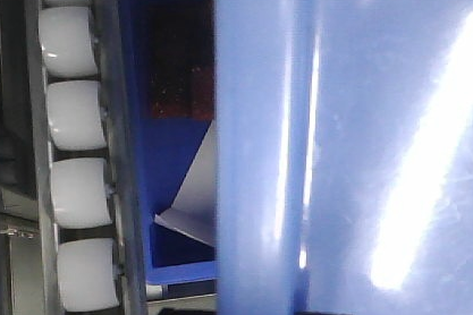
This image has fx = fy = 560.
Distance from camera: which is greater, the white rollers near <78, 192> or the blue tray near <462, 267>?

white rollers

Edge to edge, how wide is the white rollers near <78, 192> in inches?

1.0

